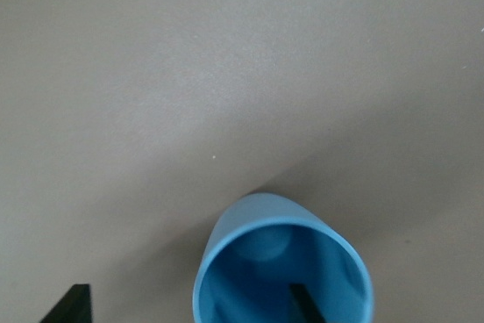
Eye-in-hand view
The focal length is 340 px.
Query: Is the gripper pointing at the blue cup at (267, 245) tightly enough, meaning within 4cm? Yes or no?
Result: no
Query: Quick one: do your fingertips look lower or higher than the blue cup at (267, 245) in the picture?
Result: lower
